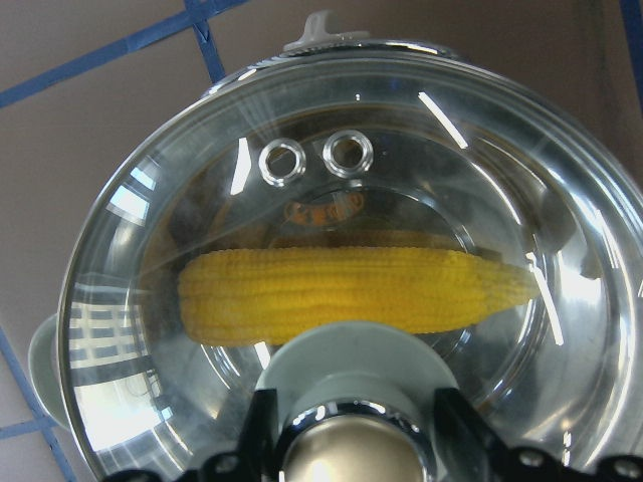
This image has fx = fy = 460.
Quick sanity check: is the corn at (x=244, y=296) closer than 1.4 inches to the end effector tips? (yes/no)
no
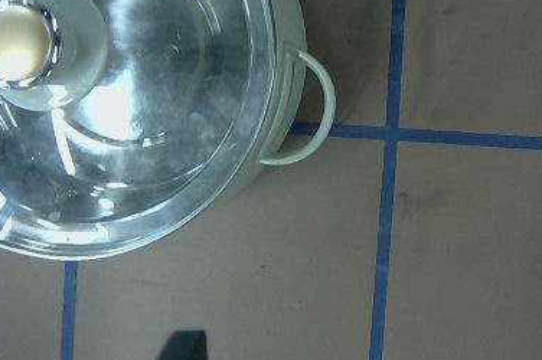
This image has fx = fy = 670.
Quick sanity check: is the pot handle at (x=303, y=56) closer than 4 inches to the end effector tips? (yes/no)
no
